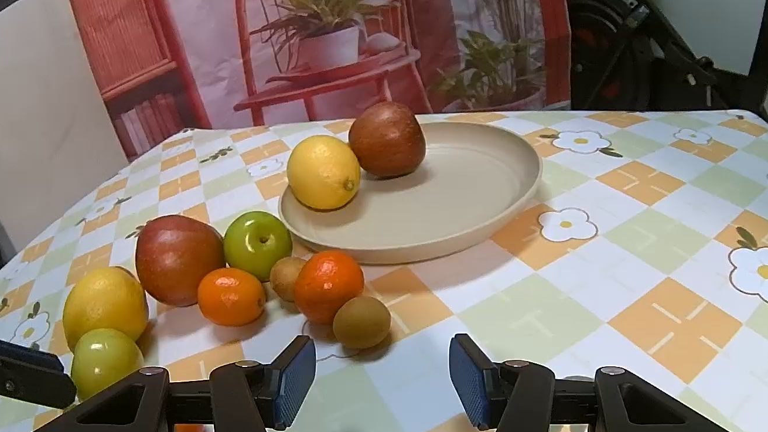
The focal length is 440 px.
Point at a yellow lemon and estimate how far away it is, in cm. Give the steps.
Pixel: (321, 163)
Edge pixels: (323, 136), (323, 210)
Size in the image = 210 − 136 = 74 px
Physical size ≈ 5.6 cm
Depth = focal length × physical size ÷ size in the image = 440 × 5.6 ÷ 74 = 33.3 cm
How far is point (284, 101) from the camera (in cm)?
95.0
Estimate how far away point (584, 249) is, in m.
0.245
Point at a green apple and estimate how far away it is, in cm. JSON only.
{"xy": [256, 240], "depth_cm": 26.4}
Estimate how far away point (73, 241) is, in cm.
42.3
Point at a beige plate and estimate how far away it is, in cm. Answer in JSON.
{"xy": [478, 173], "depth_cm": 33.7}
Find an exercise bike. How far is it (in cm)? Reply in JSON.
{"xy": [631, 60], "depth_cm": 102.9}
